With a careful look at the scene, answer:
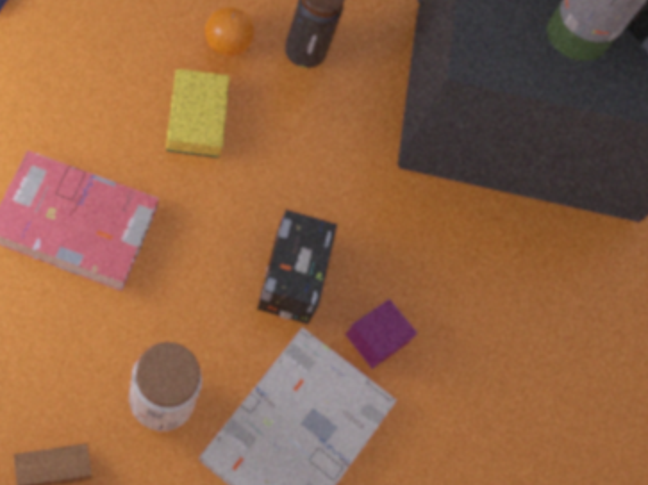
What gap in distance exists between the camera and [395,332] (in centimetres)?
130.8

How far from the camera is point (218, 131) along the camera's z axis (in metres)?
1.378

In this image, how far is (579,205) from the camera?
1.474 metres

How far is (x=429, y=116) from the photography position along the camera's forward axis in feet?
4.350

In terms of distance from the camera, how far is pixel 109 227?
50.97 inches

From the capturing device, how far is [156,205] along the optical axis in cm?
134.3

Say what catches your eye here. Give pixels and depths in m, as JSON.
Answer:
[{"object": "book", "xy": [297, 432], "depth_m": 1.255}, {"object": "sponge", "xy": [197, 113], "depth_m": 1.383}, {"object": "jar", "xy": [165, 386], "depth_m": 1.145}]

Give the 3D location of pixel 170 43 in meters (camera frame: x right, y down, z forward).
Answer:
(-0.219, -0.286, 1.461)

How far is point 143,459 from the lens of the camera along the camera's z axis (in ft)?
4.003

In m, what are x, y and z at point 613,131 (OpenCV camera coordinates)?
(0.342, -0.136, 1.302)

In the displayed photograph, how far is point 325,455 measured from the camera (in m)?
1.252
